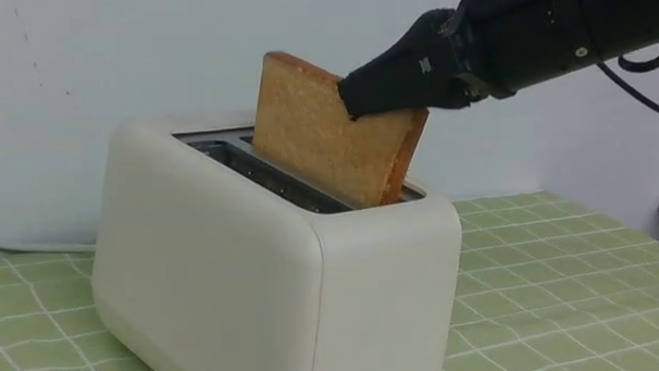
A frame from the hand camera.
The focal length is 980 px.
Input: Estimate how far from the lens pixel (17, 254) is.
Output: Around 79.5 cm.
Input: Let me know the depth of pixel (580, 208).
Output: Estimated at 118.1 cm.
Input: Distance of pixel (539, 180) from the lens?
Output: Around 117.9 cm.
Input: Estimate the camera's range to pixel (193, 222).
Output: It's about 56.9 cm away.
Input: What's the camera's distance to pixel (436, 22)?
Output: Roughly 53.0 cm.
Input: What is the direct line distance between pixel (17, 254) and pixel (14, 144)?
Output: ~9.1 cm
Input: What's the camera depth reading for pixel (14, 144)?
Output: Roughly 78.0 cm from the viewpoint.
